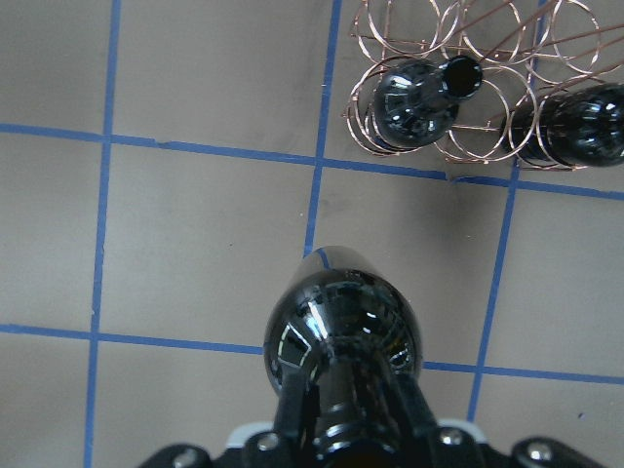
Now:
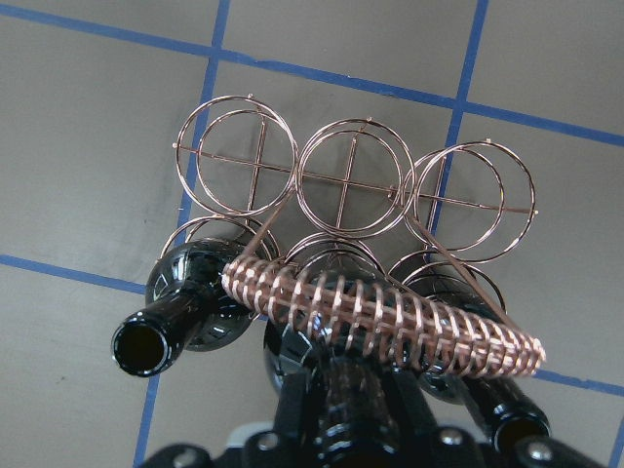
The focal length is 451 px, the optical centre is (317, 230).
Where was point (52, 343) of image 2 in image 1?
[220, 215]
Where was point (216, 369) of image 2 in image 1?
[362, 221]
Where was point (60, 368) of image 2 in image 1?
[229, 236]
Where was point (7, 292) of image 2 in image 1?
[177, 175]
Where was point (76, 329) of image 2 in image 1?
[240, 200]
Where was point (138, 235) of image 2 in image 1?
[289, 111]
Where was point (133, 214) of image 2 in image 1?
[283, 93]
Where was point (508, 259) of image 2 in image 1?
hidden
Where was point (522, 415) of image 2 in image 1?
out of view
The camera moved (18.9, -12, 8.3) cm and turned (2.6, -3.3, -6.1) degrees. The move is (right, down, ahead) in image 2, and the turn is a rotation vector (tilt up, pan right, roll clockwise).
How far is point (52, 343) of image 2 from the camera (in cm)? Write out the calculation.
Same point in image 1: (220, 215)
Lens distortion: small
Without the rotation = (220, 215) rotated by (-2.6, 3.3, 6.1) degrees = (248, 227)
Disparity in x = 248 − 52 = 196 px
Pixels from centre = 248 − 317 = -69 px
Depth = (focal length × move right − pixels from centre × move ahead) / disparity = (451 × 18.9 − (-69) × 8.3) / 196 = (8523.9 − (-572.7)) / 196 = 9096.6 / 196 = 46.4 cm
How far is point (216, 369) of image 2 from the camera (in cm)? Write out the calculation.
Same point in image 1: (362, 221)
Lens distortion: small
Without the rotation = (362, 221) rotated by (-2.6, 3.3, 6.1) degrees = (388, 248)
Disparity in x = 388 − 216 = 172 px
Pixels from centre = 388 − 317 = 71 px
Depth = (focal length × move right − pixels from centre × move ahead) / disparity = (451 × 18.9 − 71 × 8.3) / 172 = (8523.9 − 589.3) / 172 = 7934.6 / 172 = 46.1 cm
